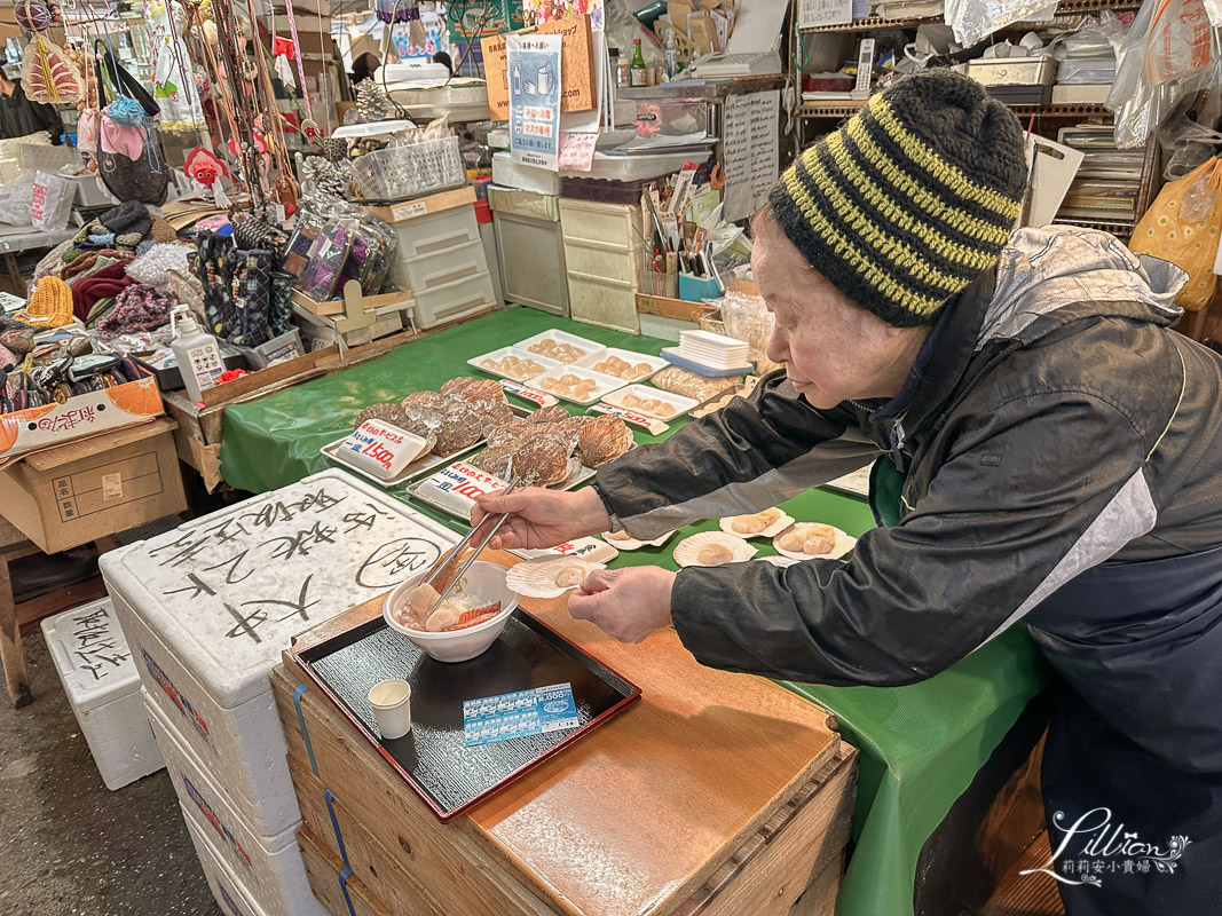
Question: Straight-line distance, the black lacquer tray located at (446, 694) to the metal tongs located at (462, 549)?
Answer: 19.1 cm

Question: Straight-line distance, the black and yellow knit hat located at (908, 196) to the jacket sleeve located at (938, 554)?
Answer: 31.5 cm

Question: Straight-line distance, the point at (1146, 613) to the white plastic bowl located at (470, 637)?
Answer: 70.0 cm

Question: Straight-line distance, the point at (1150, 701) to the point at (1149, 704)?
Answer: 0.5 cm

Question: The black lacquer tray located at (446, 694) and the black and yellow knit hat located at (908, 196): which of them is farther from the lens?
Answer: the black lacquer tray

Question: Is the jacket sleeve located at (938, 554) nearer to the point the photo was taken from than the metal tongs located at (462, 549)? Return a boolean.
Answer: true

